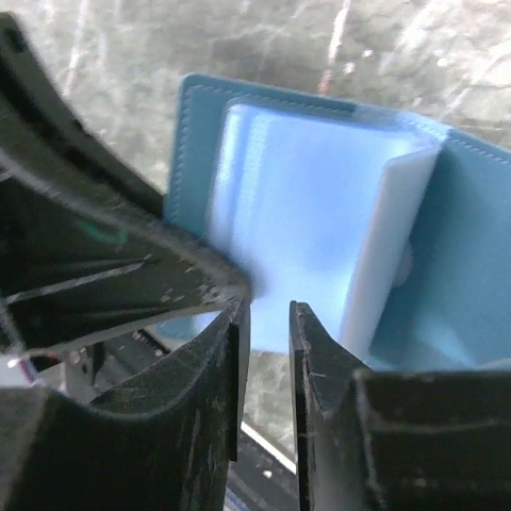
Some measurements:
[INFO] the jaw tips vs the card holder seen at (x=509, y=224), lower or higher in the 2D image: lower
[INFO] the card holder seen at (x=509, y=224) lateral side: right
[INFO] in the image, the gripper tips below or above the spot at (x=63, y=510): above
